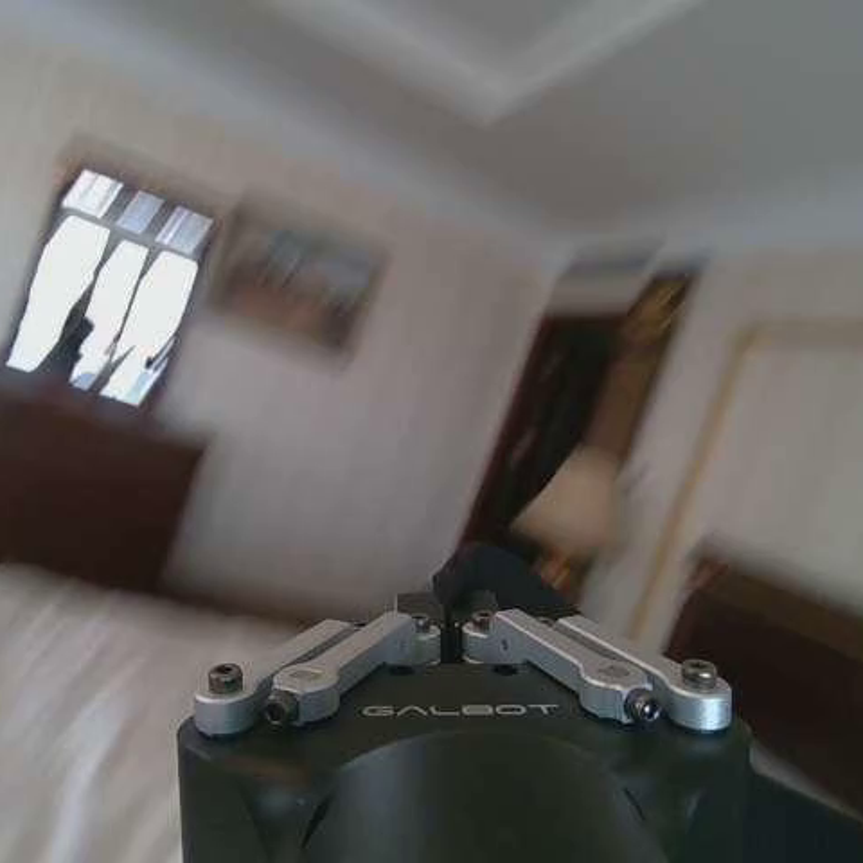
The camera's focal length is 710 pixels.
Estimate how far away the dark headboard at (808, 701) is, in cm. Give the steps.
True span ~ 43.6 cm
Endpoints: (781, 756), (854, 612)
Span in the image = sqrt((854 - 781)**2 + (756 - 612)**2) = 161 px
Distance from the camera = focal length * true span / span in the image = 710 * 43.6 / 161 = 192.3 cm
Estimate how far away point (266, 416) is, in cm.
347.2
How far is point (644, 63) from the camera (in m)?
2.03
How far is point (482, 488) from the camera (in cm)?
380.0
